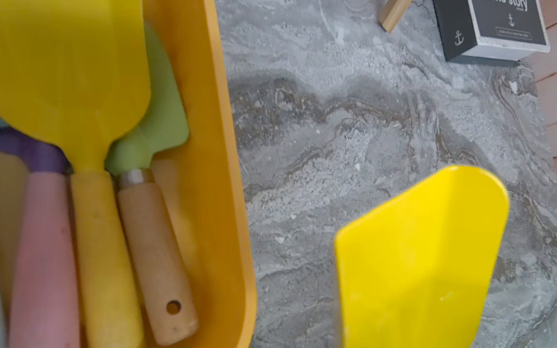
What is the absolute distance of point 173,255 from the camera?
19.5cm

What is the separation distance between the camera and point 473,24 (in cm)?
34.2

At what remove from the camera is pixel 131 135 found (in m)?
0.213

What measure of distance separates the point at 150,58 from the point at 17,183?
89 millimetres

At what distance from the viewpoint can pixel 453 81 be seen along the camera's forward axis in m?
0.379

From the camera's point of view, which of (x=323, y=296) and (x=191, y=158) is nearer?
(x=191, y=158)

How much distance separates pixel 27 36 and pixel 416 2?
0.340 metres

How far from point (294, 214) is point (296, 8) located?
0.521 ft

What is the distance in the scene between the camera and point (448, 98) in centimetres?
37.0

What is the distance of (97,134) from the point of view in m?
0.202

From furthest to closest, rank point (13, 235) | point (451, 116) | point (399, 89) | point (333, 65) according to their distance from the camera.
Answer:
point (451, 116), point (399, 89), point (333, 65), point (13, 235)

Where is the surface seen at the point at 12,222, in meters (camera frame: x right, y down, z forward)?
(-0.126, 0.023, 0.194)

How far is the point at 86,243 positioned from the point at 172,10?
0.132 m

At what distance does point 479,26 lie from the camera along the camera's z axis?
34.6 cm

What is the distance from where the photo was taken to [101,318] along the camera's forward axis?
0.586ft

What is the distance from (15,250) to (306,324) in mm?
172

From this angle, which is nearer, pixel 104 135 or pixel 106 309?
pixel 106 309

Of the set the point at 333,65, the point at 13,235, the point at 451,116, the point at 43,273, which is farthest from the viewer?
the point at 451,116

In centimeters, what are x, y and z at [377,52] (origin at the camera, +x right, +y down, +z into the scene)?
(9.7, -10.8, 33.0)

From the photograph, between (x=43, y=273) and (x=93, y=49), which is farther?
(x=93, y=49)

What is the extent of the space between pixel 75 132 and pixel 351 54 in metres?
0.219

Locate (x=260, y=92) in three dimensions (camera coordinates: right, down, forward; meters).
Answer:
(-0.011, -0.055, 0.269)

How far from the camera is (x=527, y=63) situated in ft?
1.535
